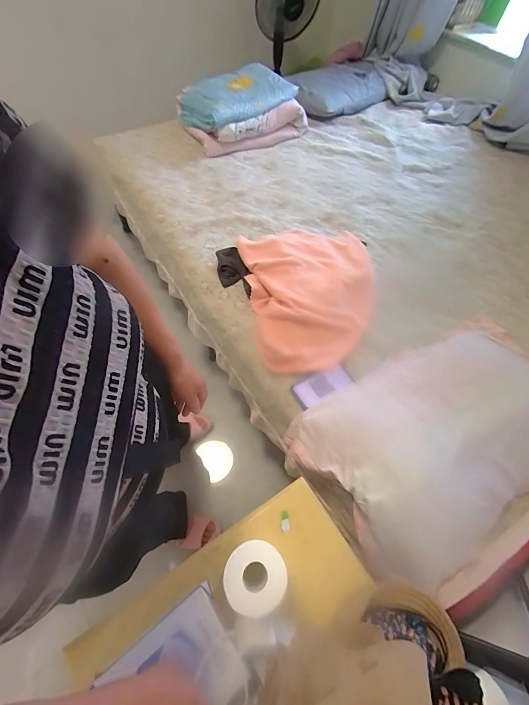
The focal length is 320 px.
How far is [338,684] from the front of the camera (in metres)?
0.387

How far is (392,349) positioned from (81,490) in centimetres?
80.6

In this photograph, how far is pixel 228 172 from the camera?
1359 millimetres

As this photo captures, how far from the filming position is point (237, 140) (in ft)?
4.392

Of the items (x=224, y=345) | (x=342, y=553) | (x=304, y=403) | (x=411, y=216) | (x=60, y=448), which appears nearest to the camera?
(x=60, y=448)

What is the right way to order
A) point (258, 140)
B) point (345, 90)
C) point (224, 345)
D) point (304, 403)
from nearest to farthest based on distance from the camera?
point (304, 403) < point (224, 345) < point (258, 140) < point (345, 90)

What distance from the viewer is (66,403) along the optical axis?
0.220 meters

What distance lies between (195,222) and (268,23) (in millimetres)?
1343

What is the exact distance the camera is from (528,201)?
47.08 inches

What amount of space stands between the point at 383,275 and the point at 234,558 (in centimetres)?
90.2

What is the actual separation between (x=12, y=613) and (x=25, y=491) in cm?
7.7

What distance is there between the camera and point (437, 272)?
1079mm

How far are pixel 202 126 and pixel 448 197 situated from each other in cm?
103.1

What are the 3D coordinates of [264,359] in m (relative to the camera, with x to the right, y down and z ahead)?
(0.001, 0.019, 0.862)

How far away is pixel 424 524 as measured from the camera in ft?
1.991

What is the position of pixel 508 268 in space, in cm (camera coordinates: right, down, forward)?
(82.0, -28.2, 107.2)

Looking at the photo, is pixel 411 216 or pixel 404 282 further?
pixel 411 216

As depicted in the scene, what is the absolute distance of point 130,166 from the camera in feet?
4.386

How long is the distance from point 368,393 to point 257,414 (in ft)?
1.080

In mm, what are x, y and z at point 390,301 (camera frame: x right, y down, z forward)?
(394, -160, 1000)

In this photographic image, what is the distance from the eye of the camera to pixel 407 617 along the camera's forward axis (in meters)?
0.523

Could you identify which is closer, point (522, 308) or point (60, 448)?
point (60, 448)

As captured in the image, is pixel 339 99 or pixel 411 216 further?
pixel 339 99
